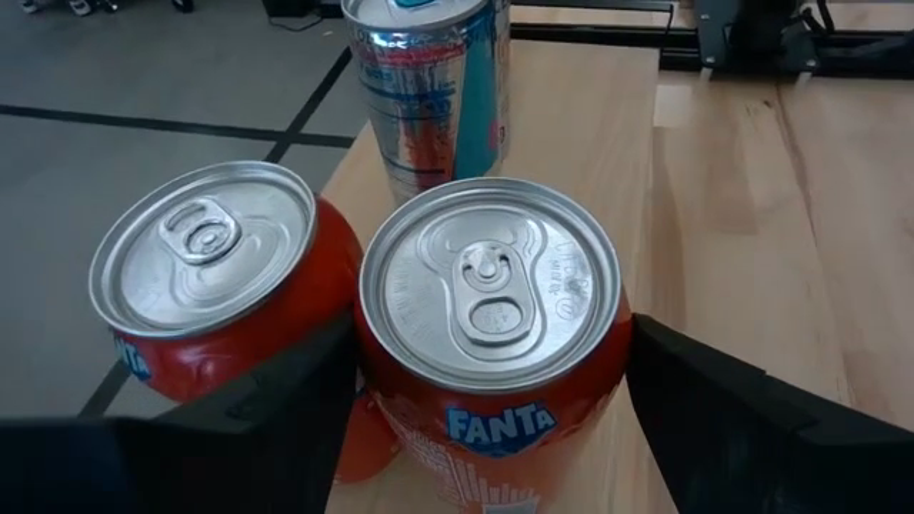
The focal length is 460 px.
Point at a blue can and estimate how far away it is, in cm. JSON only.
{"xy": [423, 42], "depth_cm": 14.6}
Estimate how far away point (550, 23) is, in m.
0.613
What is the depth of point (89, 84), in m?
2.293
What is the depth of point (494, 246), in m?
0.100
